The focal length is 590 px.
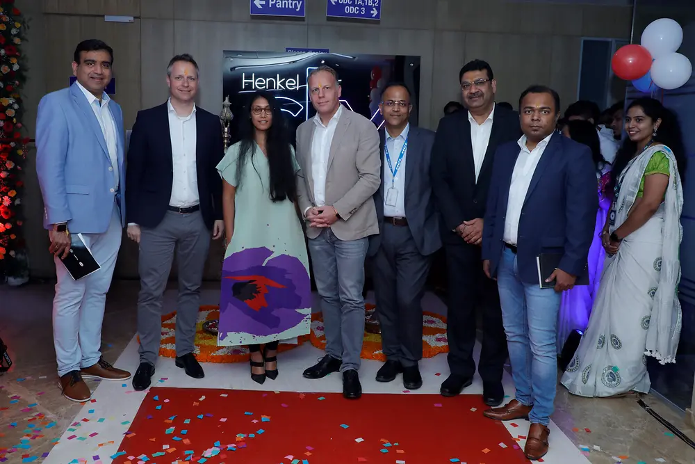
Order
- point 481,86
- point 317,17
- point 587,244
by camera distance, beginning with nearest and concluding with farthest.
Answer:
point 587,244, point 481,86, point 317,17

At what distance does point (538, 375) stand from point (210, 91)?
4170 millimetres

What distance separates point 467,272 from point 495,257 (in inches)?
15.8

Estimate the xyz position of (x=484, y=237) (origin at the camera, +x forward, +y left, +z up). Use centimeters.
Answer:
(301, -70, -3)

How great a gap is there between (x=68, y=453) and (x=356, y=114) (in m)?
2.20

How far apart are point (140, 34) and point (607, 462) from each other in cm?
516

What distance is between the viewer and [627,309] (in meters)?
3.36

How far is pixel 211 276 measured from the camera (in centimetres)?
602

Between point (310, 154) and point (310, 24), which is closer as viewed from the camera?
point (310, 154)

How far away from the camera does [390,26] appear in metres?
5.71

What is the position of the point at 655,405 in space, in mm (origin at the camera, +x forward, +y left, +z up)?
(3299, -1721, -966)

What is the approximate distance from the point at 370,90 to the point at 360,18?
0.69 m

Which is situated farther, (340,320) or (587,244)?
(340,320)

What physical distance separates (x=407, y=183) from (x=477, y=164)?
398 millimetres

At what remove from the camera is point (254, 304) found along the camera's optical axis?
3.46m

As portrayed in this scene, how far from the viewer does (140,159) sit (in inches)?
129

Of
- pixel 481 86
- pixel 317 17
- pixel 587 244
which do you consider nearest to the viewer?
pixel 587 244

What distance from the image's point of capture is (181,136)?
3322 mm

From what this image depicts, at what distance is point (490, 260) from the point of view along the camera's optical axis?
9.70 feet

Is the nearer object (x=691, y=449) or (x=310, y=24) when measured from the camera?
(x=691, y=449)

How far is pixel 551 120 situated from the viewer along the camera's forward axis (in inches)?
106

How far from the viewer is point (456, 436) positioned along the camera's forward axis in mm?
2852

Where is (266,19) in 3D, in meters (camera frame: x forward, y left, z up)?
(5.63, 0.77, 2.03)
